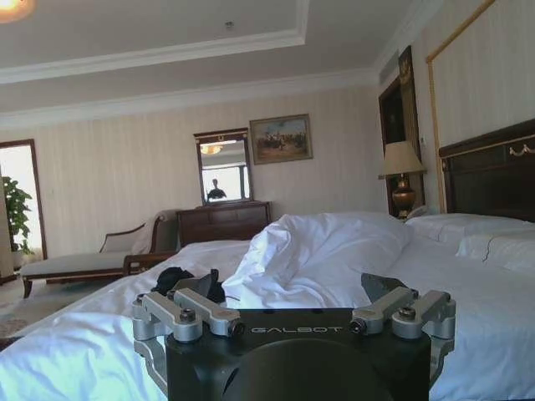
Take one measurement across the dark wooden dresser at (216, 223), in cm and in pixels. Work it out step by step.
Physical size ≈ 112.7 cm
Edge pixels: (179, 227), (270, 218)
Size in the image = √((270 − 179)² + (227 − 218)²) = 91 px
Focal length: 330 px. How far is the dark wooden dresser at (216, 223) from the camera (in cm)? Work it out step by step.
Distance = focal length × physical size ÷ size in the image = 330 × 112.7 ÷ 91 = 408.7 cm
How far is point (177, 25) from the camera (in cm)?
303.3
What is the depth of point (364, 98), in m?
4.33
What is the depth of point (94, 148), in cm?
453.9
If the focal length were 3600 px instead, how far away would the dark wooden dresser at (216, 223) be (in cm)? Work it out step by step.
Distance = focal length × physical size ÷ size in the image = 3600 × 112.7 ÷ 91 = 4458.5 cm
